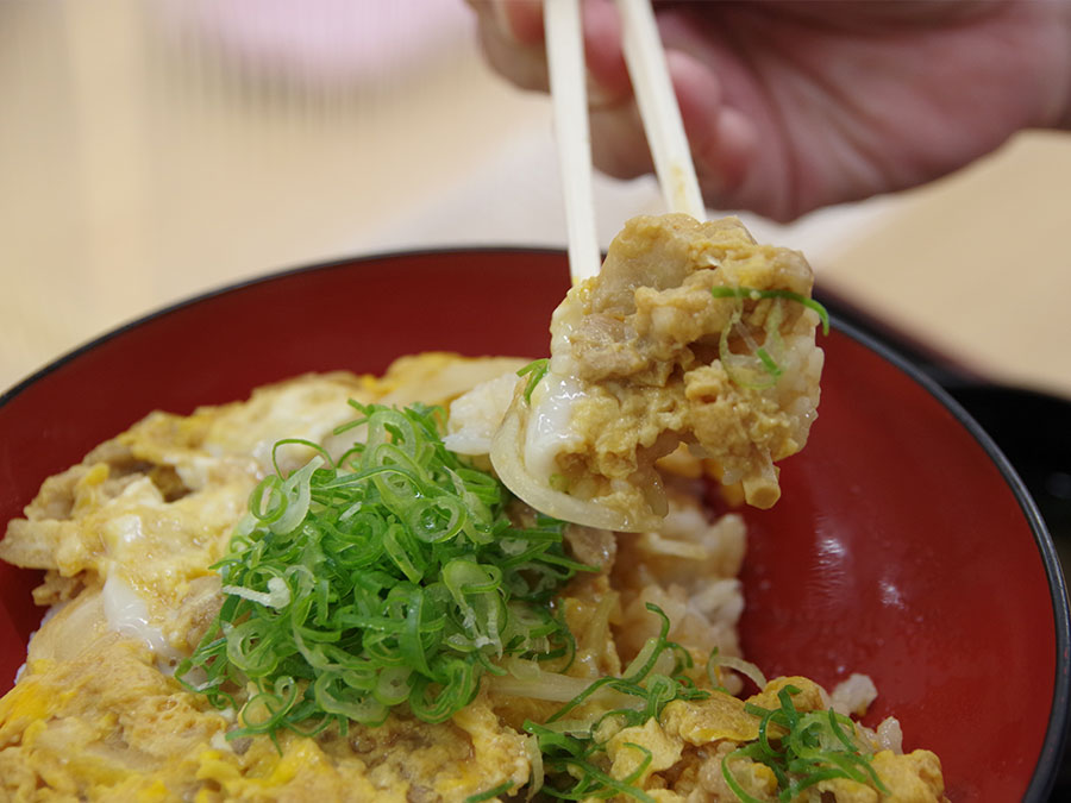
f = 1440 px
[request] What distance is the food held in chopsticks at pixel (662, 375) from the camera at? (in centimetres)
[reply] 19.2 centimetres
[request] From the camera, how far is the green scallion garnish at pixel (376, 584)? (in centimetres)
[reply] 19.8 centimetres
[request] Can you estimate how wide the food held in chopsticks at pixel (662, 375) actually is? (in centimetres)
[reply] 4.9 centimetres
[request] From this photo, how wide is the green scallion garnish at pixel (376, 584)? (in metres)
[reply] 0.057 metres
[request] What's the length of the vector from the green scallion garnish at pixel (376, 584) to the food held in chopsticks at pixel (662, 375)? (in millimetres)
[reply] 48 millimetres
